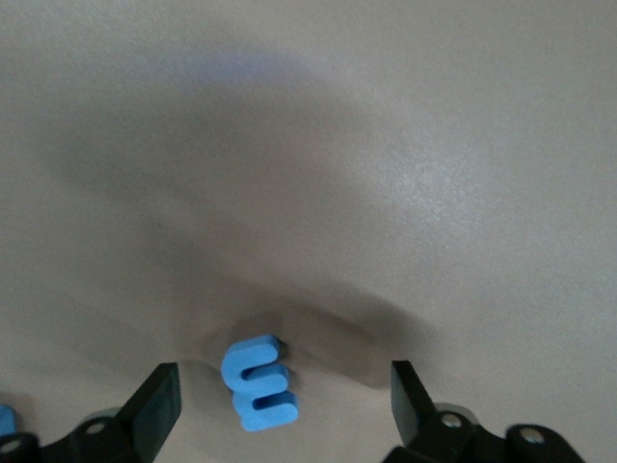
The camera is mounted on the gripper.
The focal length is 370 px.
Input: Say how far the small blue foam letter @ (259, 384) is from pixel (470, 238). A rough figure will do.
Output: It's about 10 cm.
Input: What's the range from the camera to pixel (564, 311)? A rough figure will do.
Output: Its depth is about 15 cm.
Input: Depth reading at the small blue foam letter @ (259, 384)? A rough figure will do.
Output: Close to 14 cm.
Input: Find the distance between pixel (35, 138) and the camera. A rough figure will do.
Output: 13 cm from the camera.
